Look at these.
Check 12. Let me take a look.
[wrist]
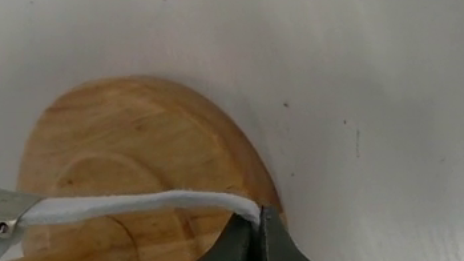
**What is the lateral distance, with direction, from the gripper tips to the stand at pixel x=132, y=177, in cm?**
Left 5.6 centimetres

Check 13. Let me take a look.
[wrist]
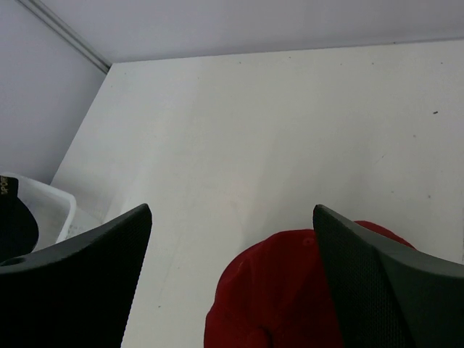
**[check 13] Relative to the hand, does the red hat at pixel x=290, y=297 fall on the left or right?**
Right

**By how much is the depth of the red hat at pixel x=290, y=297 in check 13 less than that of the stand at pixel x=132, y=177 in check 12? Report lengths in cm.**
6.0 centimetres

